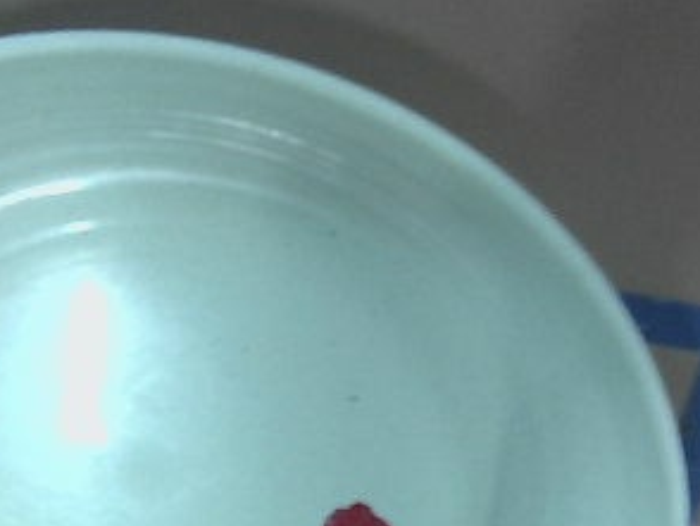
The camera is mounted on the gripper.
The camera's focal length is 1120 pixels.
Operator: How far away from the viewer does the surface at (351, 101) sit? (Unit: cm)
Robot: 17.3
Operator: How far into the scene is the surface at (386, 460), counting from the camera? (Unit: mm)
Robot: 218
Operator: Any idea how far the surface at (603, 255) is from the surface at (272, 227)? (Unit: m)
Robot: 0.061
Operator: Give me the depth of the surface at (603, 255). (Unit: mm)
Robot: 208
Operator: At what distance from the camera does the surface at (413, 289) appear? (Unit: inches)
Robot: 8.0
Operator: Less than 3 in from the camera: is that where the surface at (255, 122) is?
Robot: No
